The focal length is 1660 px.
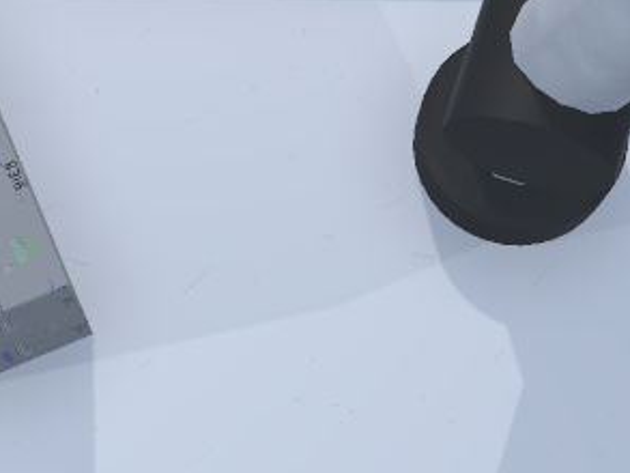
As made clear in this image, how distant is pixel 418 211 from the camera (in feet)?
2.46

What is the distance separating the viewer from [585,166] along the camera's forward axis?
636mm

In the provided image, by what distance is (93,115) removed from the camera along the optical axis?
0.75m

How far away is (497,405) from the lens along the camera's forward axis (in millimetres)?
729
